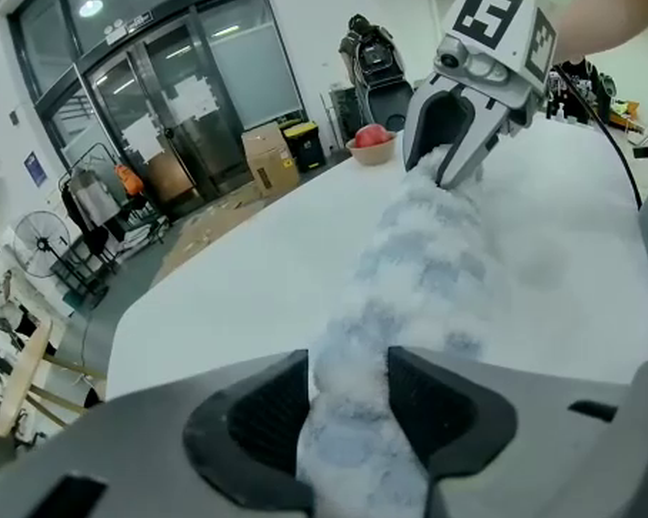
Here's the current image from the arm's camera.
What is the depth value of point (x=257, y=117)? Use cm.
approx. 274.6cm
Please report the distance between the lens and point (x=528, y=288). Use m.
approx. 0.152m
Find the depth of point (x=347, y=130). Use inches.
approx. 94.8in
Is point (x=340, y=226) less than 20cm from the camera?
no
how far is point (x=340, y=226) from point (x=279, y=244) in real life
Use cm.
approx. 9.2cm
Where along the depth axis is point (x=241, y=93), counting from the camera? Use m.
approx. 2.474m
